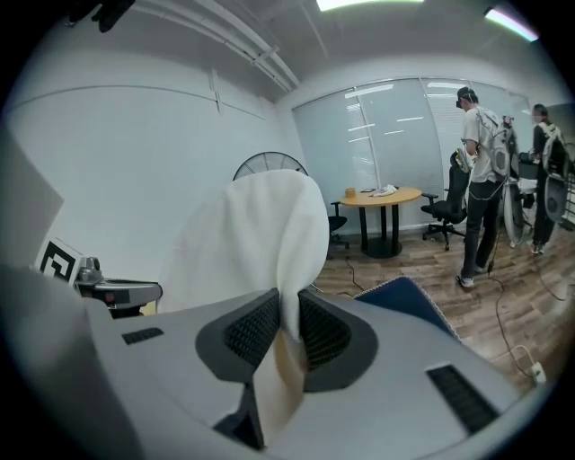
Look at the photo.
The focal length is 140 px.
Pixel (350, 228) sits 102 in from the camera.
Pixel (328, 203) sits 102 in from the camera.
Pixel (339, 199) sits 97 in from the camera.
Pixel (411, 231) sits 79 in from the camera.
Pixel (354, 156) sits 82 in from the camera.
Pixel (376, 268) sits 59 in from the camera.
